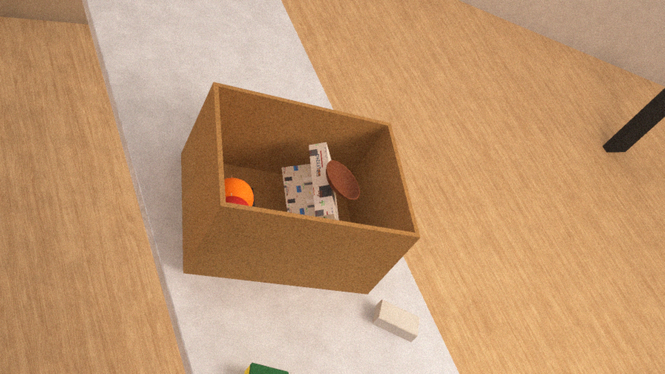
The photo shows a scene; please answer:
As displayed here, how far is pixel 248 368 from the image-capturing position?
126.5 cm

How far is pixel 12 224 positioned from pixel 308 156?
108.6 cm

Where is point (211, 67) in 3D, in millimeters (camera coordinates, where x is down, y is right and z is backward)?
(-293, -296, -1746)

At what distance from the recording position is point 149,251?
2304mm

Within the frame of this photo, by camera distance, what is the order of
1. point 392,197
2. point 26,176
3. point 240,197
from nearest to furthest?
point 240,197
point 392,197
point 26,176

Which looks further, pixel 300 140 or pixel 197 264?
pixel 300 140

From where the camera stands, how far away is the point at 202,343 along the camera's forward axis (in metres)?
1.281

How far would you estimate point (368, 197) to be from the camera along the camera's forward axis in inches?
61.78

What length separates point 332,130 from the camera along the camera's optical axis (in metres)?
1.531

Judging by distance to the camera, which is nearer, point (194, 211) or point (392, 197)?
point (194, 211)

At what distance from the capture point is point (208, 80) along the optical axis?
67.45 inches

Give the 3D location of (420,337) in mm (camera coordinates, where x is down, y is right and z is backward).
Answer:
(318, 186, -1512)

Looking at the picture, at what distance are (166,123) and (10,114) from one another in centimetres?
109.6

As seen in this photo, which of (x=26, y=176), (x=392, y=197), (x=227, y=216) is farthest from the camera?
(x=26, y=176)

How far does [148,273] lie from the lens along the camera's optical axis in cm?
225.3

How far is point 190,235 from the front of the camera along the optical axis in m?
1.351

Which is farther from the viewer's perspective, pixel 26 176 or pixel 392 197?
pixel 26 176

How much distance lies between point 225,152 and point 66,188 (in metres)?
1.003

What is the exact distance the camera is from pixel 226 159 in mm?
1555

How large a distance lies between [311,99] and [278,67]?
4.92 inches

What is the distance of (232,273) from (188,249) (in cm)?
9.8

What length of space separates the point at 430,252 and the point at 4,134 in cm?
161.8

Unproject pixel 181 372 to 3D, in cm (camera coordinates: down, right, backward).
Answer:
(54.4, -44.3, -210.0)
